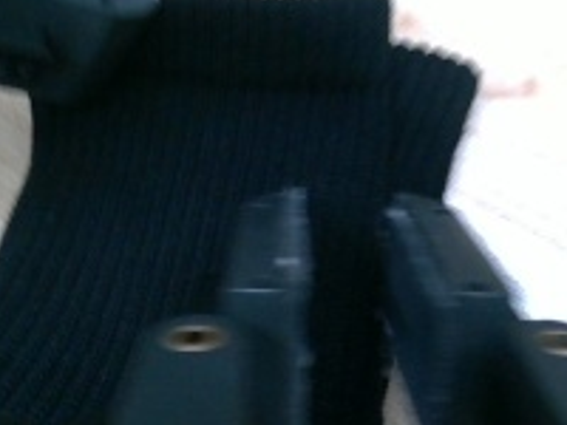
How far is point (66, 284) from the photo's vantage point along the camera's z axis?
108 millimetres

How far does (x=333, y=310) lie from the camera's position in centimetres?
10.1

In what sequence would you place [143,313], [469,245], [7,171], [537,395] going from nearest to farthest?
[537,395] → [469,245] → [143,313] → [7,171]

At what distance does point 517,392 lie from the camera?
64mm

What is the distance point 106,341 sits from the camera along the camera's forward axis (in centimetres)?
10.3

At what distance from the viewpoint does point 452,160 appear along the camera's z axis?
4.96 inches

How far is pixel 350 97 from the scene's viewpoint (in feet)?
0.40

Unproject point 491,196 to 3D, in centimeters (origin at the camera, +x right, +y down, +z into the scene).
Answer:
(4.4, -0.3, 13.0)

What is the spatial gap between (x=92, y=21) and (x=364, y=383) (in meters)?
0.07

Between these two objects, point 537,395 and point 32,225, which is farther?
point 32,225

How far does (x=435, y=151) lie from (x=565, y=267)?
36 mm

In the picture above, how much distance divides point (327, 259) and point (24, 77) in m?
0.06

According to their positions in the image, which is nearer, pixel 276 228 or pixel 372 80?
pixel 276 228

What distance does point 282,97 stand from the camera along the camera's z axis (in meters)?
0.12

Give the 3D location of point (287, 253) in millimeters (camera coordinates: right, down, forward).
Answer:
(1, 5, 77)

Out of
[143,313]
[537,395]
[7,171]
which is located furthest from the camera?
[7,171]

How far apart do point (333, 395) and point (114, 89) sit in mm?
74

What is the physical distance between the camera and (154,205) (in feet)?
0.38

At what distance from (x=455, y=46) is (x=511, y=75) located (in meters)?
0.01

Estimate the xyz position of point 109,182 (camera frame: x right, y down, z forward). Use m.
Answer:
(-0.033, -0.006, 0.118)

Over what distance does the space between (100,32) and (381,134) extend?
5.4 cm

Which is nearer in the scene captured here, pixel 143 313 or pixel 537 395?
pixel 537 395

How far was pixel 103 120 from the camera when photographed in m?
0.12
